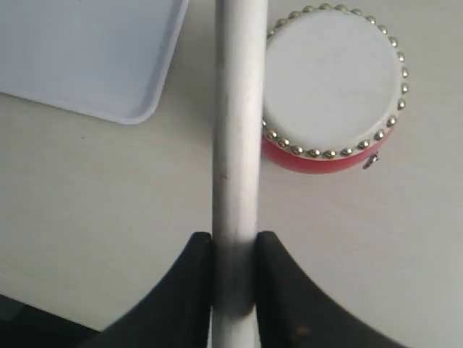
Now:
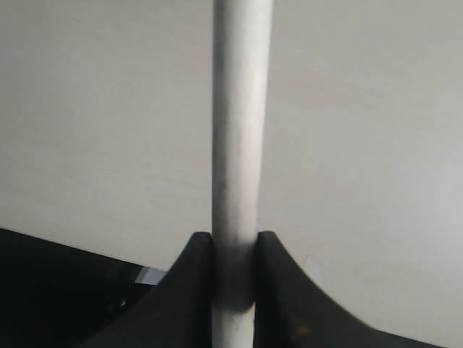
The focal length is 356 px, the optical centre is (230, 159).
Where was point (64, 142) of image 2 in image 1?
hidden
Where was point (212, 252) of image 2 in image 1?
on the gripper
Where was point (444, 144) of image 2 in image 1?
out of view
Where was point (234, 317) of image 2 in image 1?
moved
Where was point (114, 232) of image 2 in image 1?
out of view
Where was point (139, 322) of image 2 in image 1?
on the gripper
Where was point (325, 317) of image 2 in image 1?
on the gripper
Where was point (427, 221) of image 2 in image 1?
out of view
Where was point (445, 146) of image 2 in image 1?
out of view
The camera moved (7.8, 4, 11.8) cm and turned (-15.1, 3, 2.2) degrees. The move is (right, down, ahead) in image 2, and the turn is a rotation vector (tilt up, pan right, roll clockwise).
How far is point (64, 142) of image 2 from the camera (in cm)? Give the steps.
Same point in image 1: hidden, so can't triangulate
Estimated depth: about 25.8 cm
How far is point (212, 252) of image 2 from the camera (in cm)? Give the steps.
Same point in image 1: it moves with the camera, so can't triangulate
Estimated depth: about 10.3 cm
